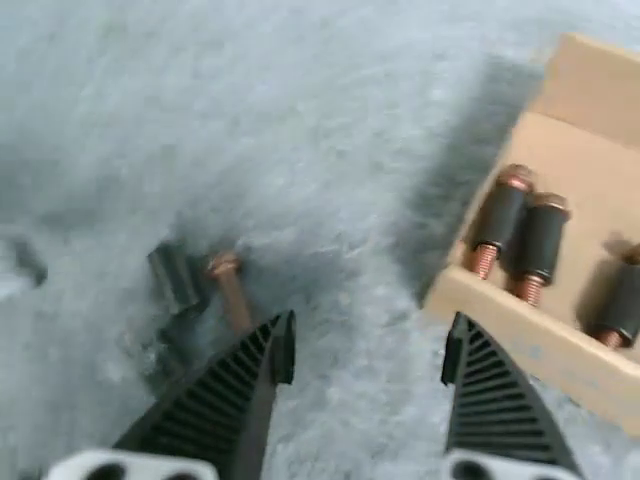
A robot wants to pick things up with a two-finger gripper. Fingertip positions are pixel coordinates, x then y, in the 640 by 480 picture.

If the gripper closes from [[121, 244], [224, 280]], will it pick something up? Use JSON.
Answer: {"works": false, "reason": "slips"}

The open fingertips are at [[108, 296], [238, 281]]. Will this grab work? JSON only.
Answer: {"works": false, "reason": "blocked"}

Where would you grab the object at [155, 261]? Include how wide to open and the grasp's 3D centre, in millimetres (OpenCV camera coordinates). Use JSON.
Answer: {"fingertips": [[177, 241], [200, 326]], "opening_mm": 47, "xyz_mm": [-69, 20, 215]}

